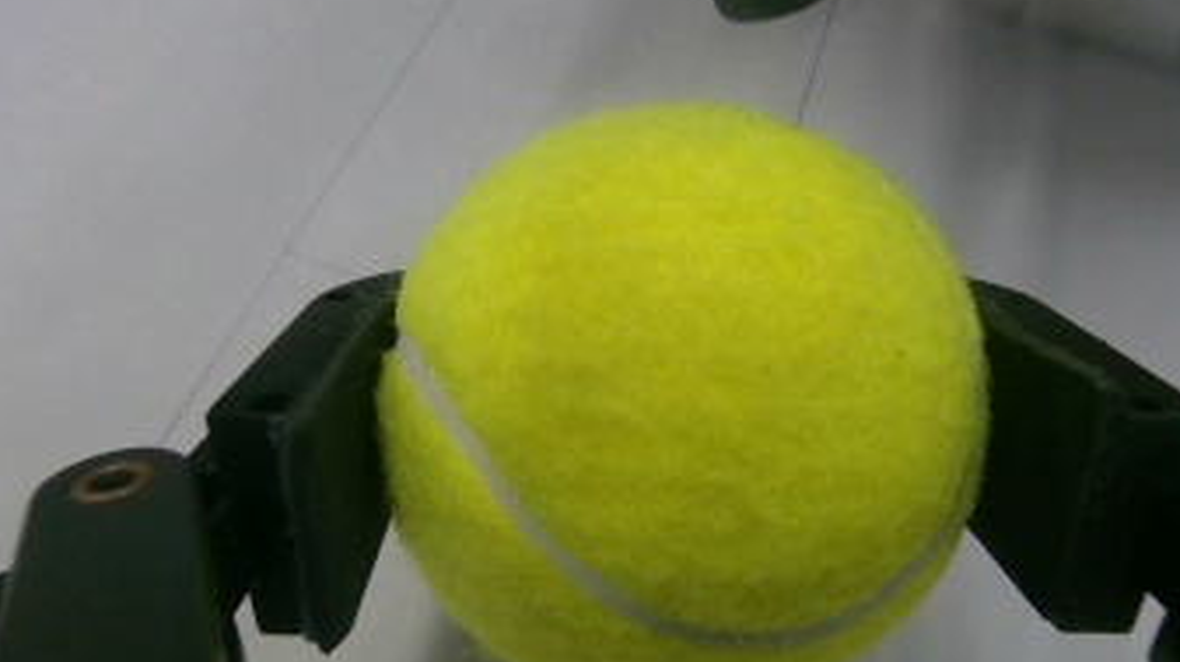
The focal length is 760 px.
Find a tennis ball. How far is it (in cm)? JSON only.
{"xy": [684, 383], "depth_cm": 7.3}
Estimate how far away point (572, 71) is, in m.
0.187
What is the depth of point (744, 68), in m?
0.195
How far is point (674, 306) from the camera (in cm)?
7.4
